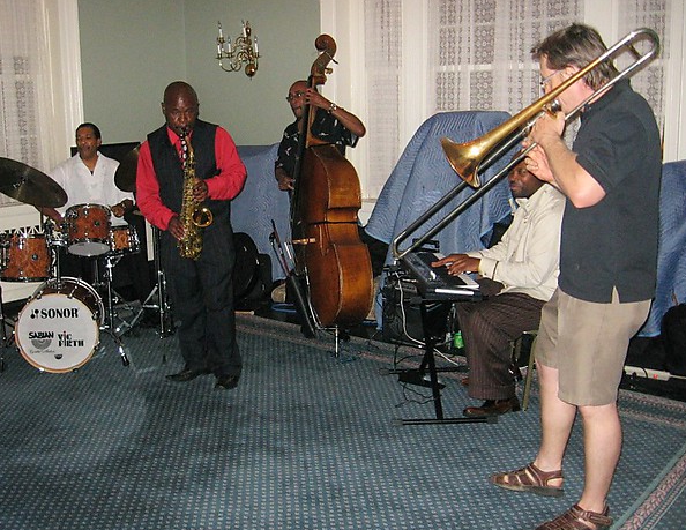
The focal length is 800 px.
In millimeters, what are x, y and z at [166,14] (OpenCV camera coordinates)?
(-1508, -2145, 6816)

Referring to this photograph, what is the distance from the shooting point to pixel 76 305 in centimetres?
429

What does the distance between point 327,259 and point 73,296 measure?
1.40m

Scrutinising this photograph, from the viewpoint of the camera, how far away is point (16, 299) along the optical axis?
5.99 meters

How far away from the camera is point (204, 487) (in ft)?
10.2

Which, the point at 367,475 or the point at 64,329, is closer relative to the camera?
the point at 367,475

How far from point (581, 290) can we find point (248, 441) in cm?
174

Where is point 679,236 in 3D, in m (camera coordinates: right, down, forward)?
(1.71, -0.15, 4.09)

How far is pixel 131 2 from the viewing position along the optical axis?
21.4 ft

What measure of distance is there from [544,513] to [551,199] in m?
1.35

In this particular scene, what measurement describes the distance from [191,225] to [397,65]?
255 cm

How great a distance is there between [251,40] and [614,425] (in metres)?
4.86

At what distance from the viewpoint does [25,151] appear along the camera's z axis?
6.05m

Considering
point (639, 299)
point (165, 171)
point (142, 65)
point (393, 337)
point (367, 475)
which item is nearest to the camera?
point (639, 299)

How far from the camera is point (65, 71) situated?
20.1ft

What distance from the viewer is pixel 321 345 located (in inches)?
192

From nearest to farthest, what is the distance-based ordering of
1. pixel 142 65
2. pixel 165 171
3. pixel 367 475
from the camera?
pixel 367 475 < pixel 165 171 < pixel 142 65

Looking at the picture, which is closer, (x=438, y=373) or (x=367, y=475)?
(x=367, y=475)

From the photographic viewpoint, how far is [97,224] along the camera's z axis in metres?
4.48

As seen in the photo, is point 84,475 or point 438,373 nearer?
point 84,475

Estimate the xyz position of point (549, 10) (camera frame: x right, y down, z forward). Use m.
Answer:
(1.29, -1.59, 5.02)

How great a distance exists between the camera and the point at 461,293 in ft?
10.9

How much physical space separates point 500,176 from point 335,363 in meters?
1.95
